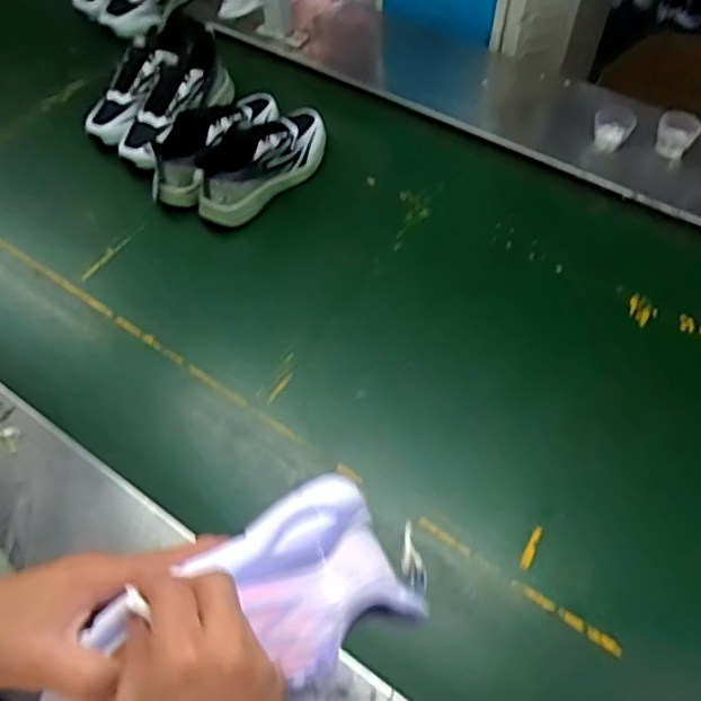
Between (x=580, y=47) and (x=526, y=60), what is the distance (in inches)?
6.49

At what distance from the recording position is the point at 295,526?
419 millimetres

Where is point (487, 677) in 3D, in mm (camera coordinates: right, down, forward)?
(150, 360, 704)

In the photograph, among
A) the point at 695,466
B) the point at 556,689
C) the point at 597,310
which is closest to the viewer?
the point at 556,689

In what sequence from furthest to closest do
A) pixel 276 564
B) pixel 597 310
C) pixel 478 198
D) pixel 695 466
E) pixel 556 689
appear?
pixel 478 198 → pixel 597 310 → pixel 695 466 → pixel 556 689 → pixel 276 564

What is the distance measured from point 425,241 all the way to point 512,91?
574 millimetres

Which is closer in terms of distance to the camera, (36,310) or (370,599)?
(370,599)

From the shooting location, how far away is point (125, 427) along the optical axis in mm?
926

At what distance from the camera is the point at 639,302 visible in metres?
0.92

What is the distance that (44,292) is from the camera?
0.97m

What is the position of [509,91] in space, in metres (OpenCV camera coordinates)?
(0.336, -0.546, 1.352)

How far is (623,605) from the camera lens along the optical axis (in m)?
0.74

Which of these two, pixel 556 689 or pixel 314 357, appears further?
pixel 314 357

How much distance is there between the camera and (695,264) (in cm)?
100.0

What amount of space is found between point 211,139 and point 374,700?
82.4 centimetres

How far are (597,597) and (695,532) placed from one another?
141mm

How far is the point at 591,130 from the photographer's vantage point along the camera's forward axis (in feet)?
3.49

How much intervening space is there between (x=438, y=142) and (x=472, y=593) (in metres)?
0.74

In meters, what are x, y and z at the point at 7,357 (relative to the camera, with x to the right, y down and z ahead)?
(-0.537, 0.011, 1.002)

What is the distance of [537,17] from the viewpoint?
1235 millimetres

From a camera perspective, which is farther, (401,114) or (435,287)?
(401,114)

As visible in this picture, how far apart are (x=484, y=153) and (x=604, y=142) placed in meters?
0.20

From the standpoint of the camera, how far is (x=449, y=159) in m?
1.09
